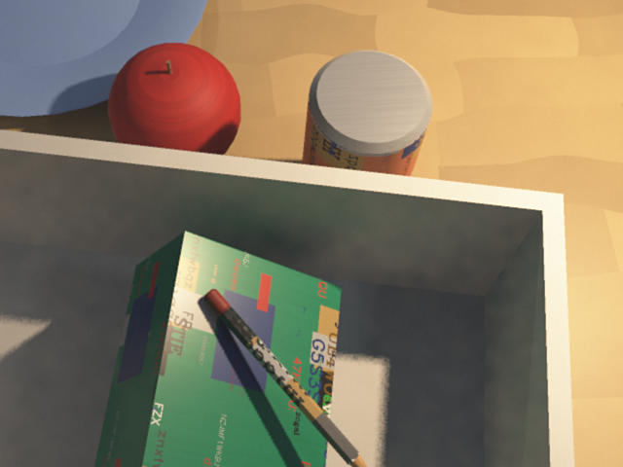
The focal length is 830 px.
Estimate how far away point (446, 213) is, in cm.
42.6
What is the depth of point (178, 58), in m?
0.495
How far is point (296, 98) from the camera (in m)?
0.578
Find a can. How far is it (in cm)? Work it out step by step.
Pixel: (367, 114)
Edge pixels: (308, 104), (430, 118)
Size in the image = √((430 - 308)² + (118 - 104)²) = 123 px
True size ≈ 6.4 cm
Depth = focal length × true size / size in the image = 830 × 6.4 / 123 = 43.2 cm
